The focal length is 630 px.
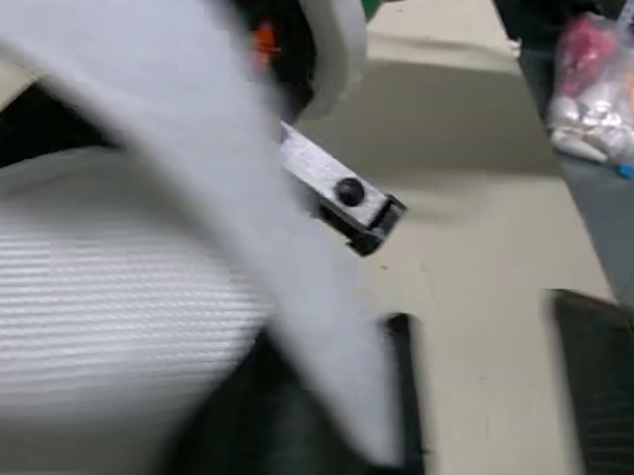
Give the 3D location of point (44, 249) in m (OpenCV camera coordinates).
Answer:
(-0.036, 0.002, 0.087)

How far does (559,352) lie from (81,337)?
66 millimetres

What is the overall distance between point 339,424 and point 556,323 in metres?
0.041

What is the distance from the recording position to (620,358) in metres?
0.070

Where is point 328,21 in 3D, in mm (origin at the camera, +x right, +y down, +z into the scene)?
(3, -45, 135)

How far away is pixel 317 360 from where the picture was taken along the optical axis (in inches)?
2.74

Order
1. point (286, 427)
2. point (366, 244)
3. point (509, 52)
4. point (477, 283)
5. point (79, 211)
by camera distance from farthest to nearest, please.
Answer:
point (509, 52) → point (477, 283) → point (366, 244) → point (79, 211) → point (286, 427)

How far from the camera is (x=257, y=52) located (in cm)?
13.3

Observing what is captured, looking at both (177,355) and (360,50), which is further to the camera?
(360,50)

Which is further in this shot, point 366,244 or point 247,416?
point 366,244

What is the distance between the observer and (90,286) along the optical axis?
0.281 feet

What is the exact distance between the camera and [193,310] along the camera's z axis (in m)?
0.086

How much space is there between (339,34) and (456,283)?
0.280 feet

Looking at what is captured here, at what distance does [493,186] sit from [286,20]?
11.2cm

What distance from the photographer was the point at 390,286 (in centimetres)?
18.5

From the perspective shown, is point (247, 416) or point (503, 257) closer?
point (247, 416)

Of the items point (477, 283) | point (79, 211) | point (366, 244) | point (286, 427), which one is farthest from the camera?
point (477, 283)

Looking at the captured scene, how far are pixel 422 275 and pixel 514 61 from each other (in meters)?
0.136

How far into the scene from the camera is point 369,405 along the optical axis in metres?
0.075

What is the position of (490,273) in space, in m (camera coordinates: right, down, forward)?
(0.054, 0.011, 0.192)

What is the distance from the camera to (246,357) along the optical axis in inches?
2.98

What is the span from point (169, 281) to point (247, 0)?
0.223ft

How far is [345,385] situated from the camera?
7.2cm
